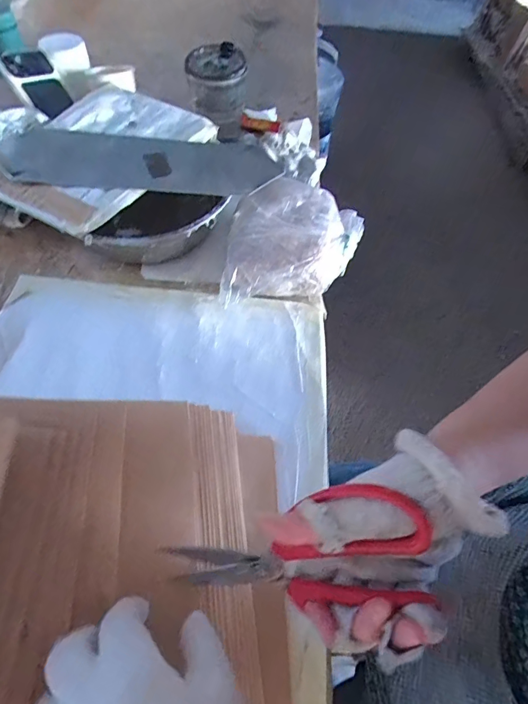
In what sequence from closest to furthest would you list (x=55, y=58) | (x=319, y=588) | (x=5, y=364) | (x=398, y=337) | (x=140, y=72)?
(x=319, y=588)
(x=5, y=364)
(x=55, y=58)
(x=140, y=72)
(x=398, y=337)

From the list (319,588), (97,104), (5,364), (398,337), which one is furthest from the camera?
(398,337)

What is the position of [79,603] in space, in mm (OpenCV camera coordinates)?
(-126, 171, 285)

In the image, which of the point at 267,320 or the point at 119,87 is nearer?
the point at 267,320

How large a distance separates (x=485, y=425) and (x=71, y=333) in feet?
1.38

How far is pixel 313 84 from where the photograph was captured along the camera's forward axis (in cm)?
78.4

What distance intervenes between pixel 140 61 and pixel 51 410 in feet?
2.63

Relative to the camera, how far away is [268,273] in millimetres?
472

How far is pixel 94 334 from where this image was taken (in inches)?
18.66

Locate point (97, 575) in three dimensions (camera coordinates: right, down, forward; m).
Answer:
(-0.119, 0.160, 0.300)

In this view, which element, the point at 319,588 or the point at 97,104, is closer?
the point at 319,588

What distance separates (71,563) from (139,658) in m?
0.09

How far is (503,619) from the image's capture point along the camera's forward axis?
0.961ft

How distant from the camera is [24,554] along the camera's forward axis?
0.27 meters

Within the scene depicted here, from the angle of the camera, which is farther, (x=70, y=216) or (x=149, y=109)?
(x=149, y=109)

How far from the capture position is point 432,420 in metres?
1.48

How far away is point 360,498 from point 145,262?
1.294 ft

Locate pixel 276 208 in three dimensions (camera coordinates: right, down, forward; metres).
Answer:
(0.015, -0.170, 0.495)

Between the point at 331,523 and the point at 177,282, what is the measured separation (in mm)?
364

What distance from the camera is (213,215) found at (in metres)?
0.48

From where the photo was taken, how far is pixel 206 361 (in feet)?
1.50

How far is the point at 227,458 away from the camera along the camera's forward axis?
1.271ft

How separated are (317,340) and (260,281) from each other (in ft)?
0.31
